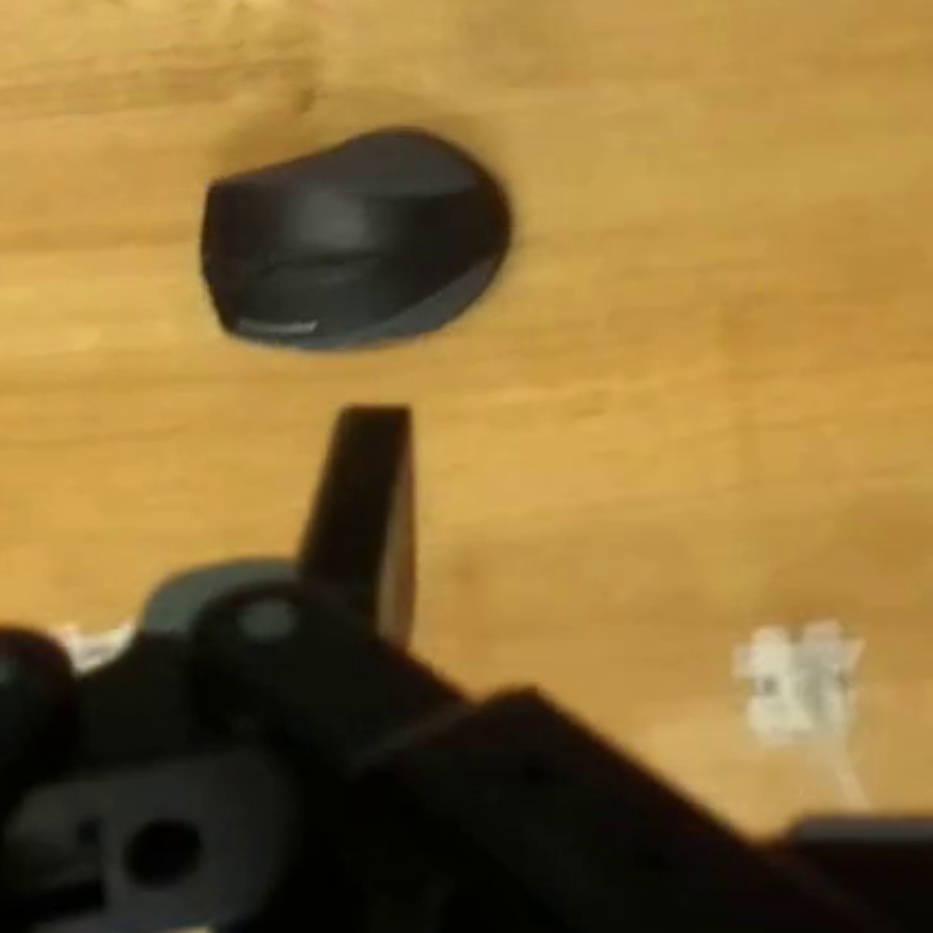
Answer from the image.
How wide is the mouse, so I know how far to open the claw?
65mm
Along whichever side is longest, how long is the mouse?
102mm
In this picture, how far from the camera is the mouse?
512mm
